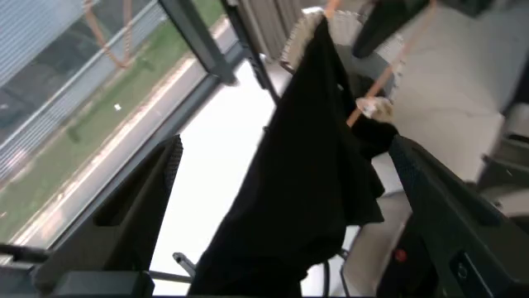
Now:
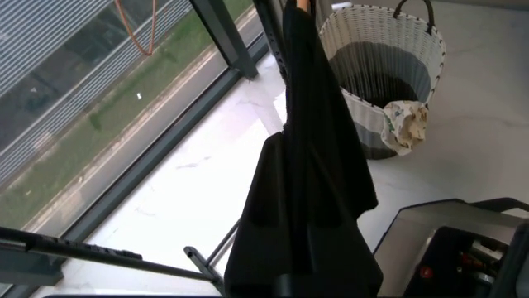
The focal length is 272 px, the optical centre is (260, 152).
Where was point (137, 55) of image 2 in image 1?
[113, 66]
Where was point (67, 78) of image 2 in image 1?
[41, 92]
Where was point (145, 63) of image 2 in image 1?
[123, 73]
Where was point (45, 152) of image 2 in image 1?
[20, 171]
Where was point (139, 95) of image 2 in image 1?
[118, 106]
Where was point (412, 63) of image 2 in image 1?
[379, 62]
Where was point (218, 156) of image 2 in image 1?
[201, 161]
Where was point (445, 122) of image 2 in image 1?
[414, 115]
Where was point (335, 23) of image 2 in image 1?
[306, 27]
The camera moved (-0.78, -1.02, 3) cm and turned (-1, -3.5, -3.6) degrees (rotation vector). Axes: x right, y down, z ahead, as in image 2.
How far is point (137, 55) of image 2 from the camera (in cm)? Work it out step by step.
Same point in image 1: (113, 66)
Lens distortion: small
With the camera's turn undone = (113, 66) rotated by (1, 3.5, 3.6) degrees = (139, 55)
Shift in x = 139 - 137 = 2 px, too small to triangulate
Depth ≈ 125.2 cm
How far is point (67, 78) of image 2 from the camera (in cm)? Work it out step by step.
Same point in image 1: (41, 92)
Lens distortion: small
With the camera's turn undone = (41, 92) rotated by (1, 3.5, 3.6) degrees = (70, 77)
Shift in x = 70 - 67 = 3 px, too small to triangulate
Depth ≈ 111.0 cm
